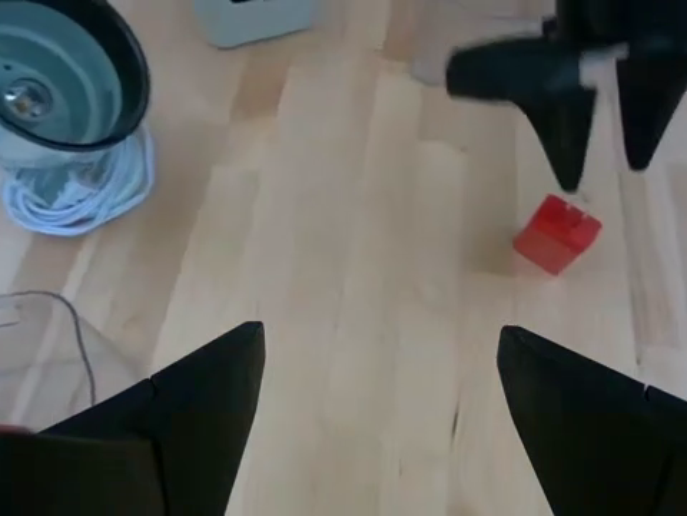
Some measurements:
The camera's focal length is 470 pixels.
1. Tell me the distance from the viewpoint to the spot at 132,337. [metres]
0.368
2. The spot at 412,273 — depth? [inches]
15.4
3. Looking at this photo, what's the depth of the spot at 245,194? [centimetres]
42.4
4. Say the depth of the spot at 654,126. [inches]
11.5
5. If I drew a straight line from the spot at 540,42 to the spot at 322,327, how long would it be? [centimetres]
24.4
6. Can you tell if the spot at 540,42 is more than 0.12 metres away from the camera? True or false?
True.
